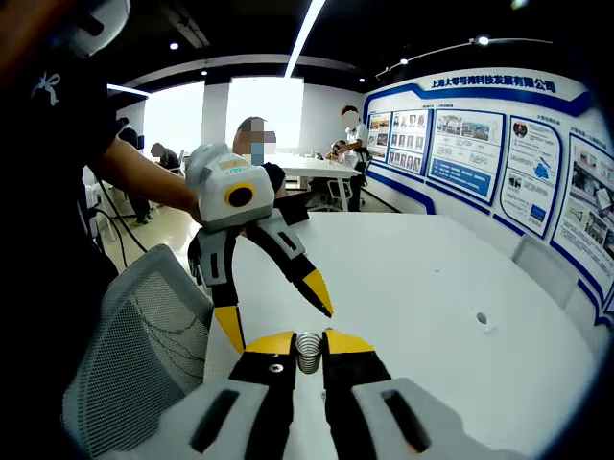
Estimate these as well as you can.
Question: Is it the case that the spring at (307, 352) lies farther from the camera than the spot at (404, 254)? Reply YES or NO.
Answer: NO.

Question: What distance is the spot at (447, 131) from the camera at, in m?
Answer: I'd estimate 1.947 m.

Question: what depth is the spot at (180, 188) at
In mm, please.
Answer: Estimated at 252 mm.

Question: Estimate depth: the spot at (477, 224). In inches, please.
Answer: Estimated at 68.2 in.

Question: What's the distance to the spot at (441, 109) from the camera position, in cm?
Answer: Close to 192.3 cm.

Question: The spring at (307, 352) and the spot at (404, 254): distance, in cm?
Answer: roughly 58.2 cm

